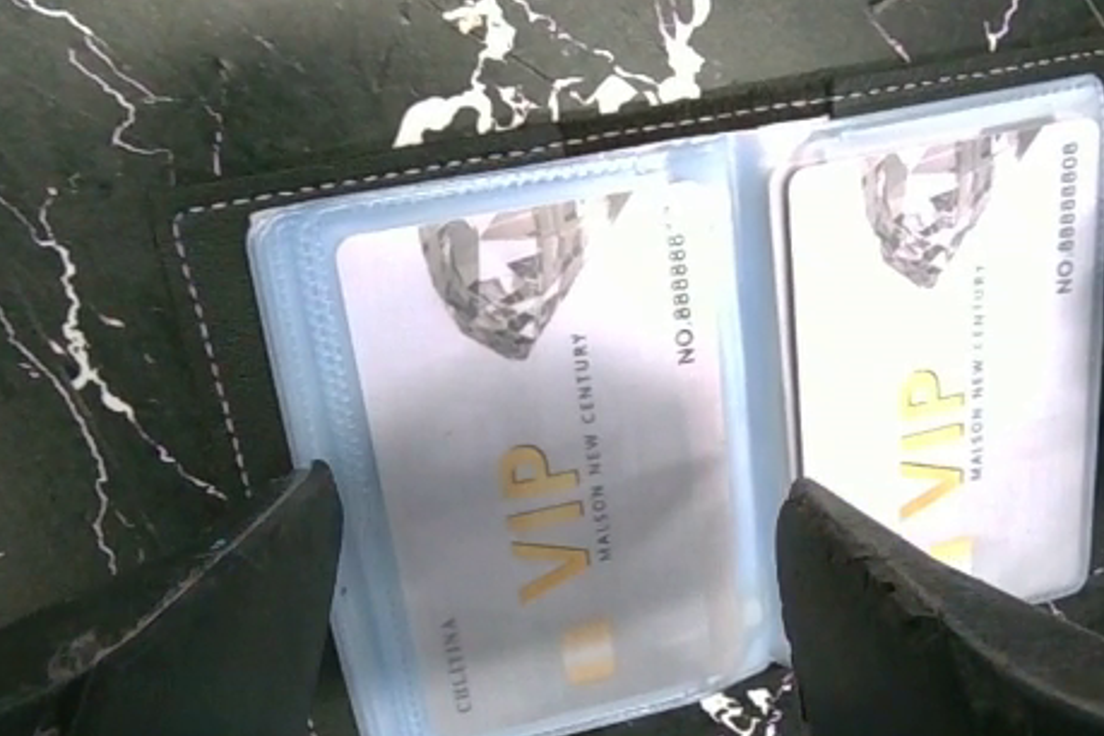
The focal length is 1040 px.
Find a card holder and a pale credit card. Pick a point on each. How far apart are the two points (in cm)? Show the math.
Card holder: at (871, 171), depth ~ 15.7 cm
Pale credit card: at (941, 220), depth ~ 16.1 cm
Gap across the image ~ 1.4 cm
Depth gap = 16.1 - 15.7 = 0.4 cm
Total distance = sqrt(gap across the image**2 + depth gap**2) = sqrt(1.4**2 + 0.4**2) = 1.5 cm
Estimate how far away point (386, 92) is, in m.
0.148
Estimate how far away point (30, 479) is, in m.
0.153
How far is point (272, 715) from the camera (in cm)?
12.0
